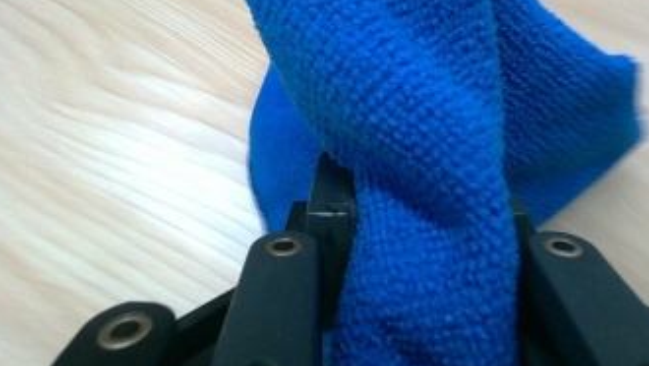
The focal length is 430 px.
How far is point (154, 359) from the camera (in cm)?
5.2
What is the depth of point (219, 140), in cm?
16.3
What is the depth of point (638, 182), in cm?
15.7
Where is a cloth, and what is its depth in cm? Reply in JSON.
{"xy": [419, 140], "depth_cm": 7.2}
